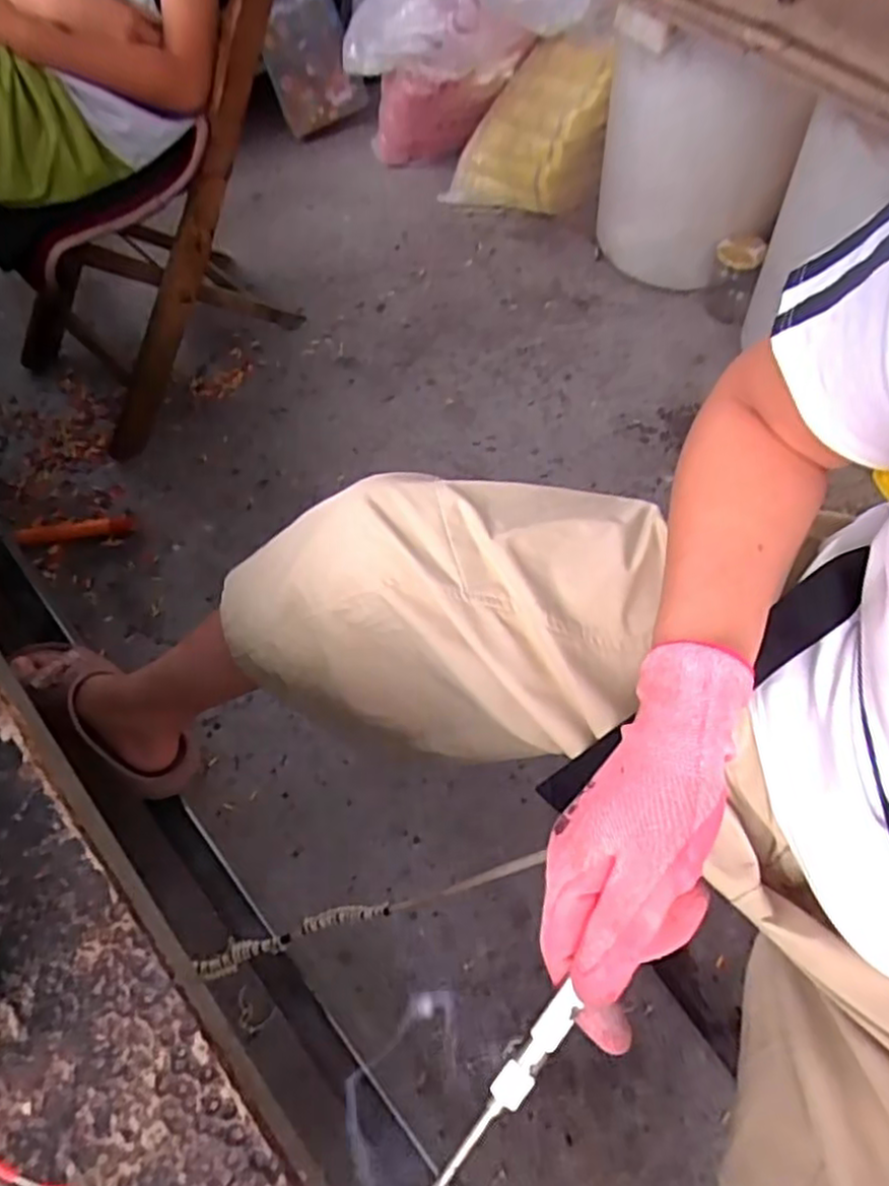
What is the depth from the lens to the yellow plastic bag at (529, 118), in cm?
134.5
